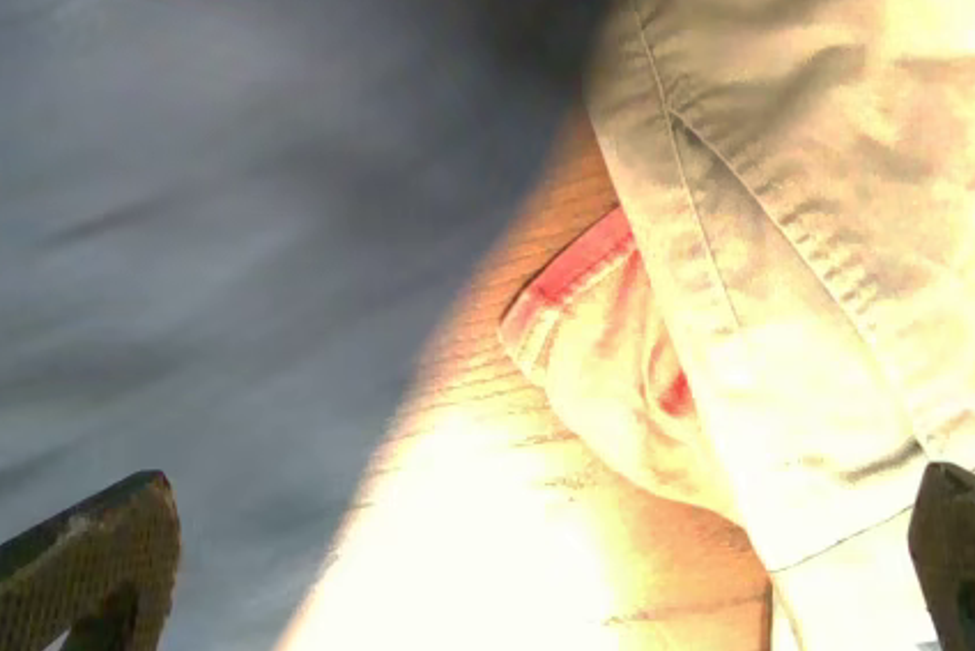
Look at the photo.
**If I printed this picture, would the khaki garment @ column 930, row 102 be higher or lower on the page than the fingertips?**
The khaki garment @ column 930, row 102 is higher in the picture.

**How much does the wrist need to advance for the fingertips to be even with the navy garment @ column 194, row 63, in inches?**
Close to 7 in.

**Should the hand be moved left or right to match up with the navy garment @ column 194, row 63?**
From what I can see, left.

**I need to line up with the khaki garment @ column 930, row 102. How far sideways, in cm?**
12 cm to the right to line up with the khaki garment @ column 930, row 102.

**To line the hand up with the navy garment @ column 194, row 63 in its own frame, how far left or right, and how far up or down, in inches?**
To center the navy garment @ column 194, row 63 on the tool axis, the gripper moves 5 in to the left and 1 in up.

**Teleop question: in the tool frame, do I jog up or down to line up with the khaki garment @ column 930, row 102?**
For pointing at the khaki garment @ column 930, row 102, the required vertical shift in the end effector's frame is up.

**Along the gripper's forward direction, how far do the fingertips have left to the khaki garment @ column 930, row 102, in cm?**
It's 15 cm.

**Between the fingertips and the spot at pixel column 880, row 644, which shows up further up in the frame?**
In the frame, the fingertips appear further up.

